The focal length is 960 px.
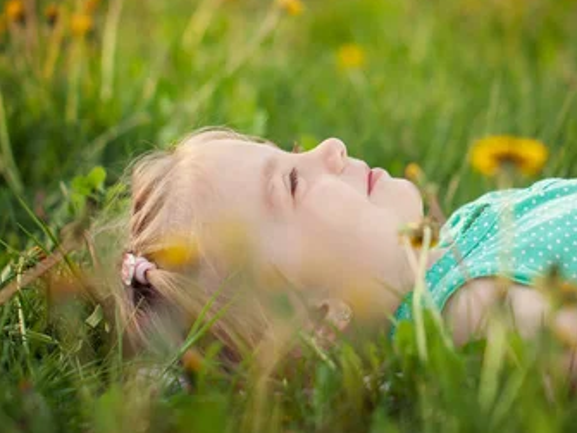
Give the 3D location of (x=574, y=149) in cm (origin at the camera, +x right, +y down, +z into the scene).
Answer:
(65, -15, 215)

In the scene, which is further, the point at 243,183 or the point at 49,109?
the point at 49,109

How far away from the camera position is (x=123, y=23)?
3.25 metres

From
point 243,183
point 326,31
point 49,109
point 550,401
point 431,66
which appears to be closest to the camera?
point 550,401

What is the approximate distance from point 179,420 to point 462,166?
1.20 metres

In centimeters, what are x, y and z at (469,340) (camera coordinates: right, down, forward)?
(24, 16, 126)

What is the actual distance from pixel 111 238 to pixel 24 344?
359 mm

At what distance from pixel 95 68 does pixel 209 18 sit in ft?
1.90

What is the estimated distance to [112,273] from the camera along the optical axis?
1.57 m

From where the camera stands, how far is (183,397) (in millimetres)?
1223

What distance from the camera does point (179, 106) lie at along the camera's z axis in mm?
2318

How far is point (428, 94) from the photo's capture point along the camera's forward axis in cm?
258

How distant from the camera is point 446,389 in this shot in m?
1.08

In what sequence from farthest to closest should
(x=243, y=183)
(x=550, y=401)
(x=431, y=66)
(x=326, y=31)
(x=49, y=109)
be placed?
(x=326, y=31), (x=431, y=66), (x=49, y=109), (x=243, y=183), (x=550, y=401)

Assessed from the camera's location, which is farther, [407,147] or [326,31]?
[326,31]

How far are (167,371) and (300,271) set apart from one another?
26 centimetres

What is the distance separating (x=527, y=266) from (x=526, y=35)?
1.83m

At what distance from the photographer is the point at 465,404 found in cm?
102

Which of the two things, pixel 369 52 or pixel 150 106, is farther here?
pixel 369 52

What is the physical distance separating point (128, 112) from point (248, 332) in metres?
1.04

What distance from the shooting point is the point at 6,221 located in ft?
6.51

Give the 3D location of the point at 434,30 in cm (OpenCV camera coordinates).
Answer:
(49, -63, 320)

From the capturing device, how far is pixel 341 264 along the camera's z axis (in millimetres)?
1464
